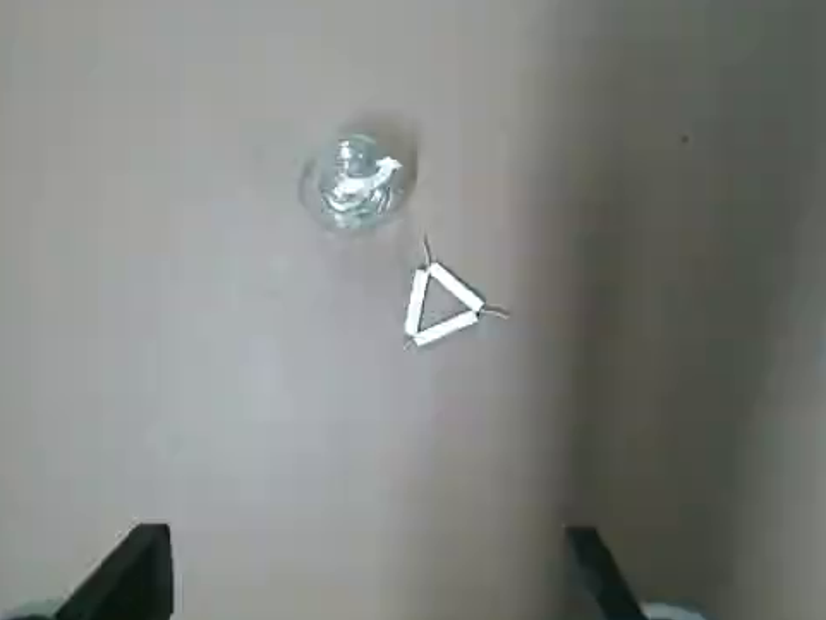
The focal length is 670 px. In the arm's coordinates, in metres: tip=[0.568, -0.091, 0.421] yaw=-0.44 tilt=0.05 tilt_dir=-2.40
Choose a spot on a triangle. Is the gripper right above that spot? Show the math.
Triangle: pixel (421, 303)
Where the gripper would land: (414, 295)
Gap right in the image ≈ 0.006 m
Gap up in the image ≈ -0.007 m
Image right, in the arm's axes = (cos(yaw), sin(yaw)) = (cos(-0.44), sin(-0.44)) = (0.905, -0.426)
Image up, in the arm's axes = (-sin(yaw), cos(yaw)) = (0.426, 0.905)
Move = gap right × image right + gap up × image up = 0.006 × (0.905, -0.426) + (-0.007) × (0.426, 0.905) = (0.002, -0.009) m
Goal = tip + move = (0.568, -0.091) + (0.002, -0.009) = (0.570, -0.100) m
Distance to move = √(0.002² + (-0.009)²) = 0.009 m
Lined up (within 0.02 m)? 0.009 < 0.02, so yes
